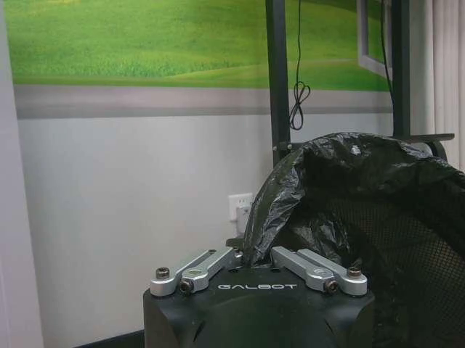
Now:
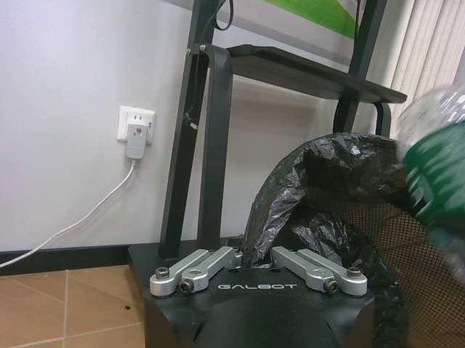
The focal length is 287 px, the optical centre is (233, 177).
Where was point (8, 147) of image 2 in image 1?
[162, 244]
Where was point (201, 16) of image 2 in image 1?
[280, 123]
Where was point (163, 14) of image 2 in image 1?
[245, 123]
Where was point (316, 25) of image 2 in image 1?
[355, 92]
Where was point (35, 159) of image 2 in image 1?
[179, 249]
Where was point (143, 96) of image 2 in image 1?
[242, 184]
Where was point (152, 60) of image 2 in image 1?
[243, 157]
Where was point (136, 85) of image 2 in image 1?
[236, 177]
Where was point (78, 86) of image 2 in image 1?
[200, 190]
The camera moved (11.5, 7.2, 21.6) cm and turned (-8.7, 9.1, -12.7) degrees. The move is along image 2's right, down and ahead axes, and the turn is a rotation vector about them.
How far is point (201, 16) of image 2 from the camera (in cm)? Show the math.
Same point in image 1: (280, 123)
Lens distortion: small
Corrected for the turn = (280, 123) rotated by (8.7, -9.1, 12.7) degrees = (251, 85)
Parallax in y = 85 - 16 = 69 px
Pixels from centre = 85 - 177 = -92 px
Depth = (focal length * move down - pixels from centre * move ahead) / parallax = (287 * 7.2 - (-92) * 21.6) / 69 = (2066.4 - (-1987.2)) / 69 = 4053.6 / 69 = 58.7 cm
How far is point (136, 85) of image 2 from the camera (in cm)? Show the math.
Same point in image 1: (236, 177)
Lens distortion: small
Corrected for the turn = (236, 177) rotated by (8.7, -9.1, 12.7) degrees = (195, 129)
Parallax in x = 195 - 136 = 59 px
Pixels from centre = 195 - 233 = -38 px
Depth = (focal length * move right - pixels from centre * move ahead) / parallax = (287 * 11.5 - (-38) * 21.6) / 59 = (3300.5 - (-820.8)) / 59 = 4121.3 / 59 = 69.9 cm
